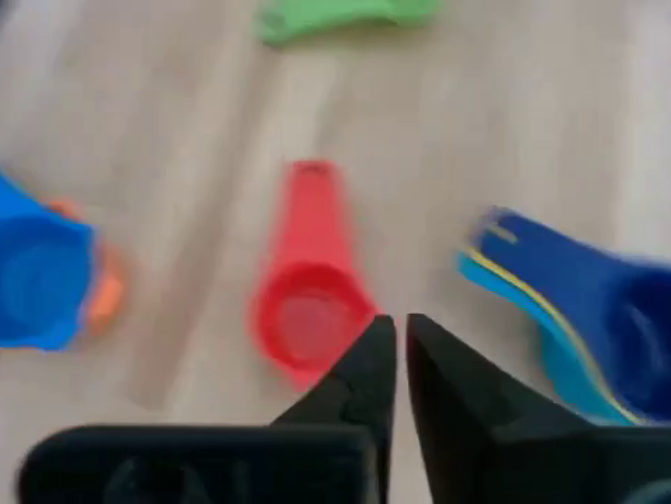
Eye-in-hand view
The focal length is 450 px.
Query: If you stretched a string from point (562,149) straight to point (385,312), how long would it be? Tell me briefly.
Result: Estimated: 160 millimeters.
Query: I need to know which is nearer the camera, point (420,46) or point (358,255). Answer in a sentence.
Result: Point (358,255) is nearer.
Query: distance from camera to point (449,175)? Answer in a sentence.
Result: The depth is 281 millimeters.
Query: Say the depth of point (562,149). Tell me briefly.
Result: Maybe 289 millimeters.
Query: Can you tell how far point (385,312) is from the camera? Tell me briefly.
Result: Maybe 257 millimeters.
Query: What's the spatial distance between point (420,46) and point (358,255)? Tell me briefly.
Result: About 153 millimeters, straight-line.
Query: please estimate depth for point (562,168)
Tell me briefly.
Result: About 285 millimeters.
Query: distance from camera to point (210,174)? Answer in a sentence.
Result: That's 275 millimeters.
